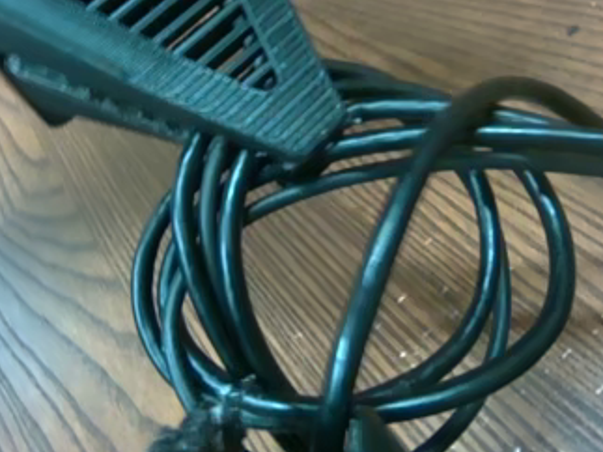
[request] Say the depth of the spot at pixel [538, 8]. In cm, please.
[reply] About 25.1 centimetres.
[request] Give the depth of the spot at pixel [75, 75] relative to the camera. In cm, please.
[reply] About 12.2 centimetres.
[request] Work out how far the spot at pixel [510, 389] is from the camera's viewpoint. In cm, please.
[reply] About 17.1 centimetres.
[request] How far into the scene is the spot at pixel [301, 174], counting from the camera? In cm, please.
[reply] About 12.1 centimetres.
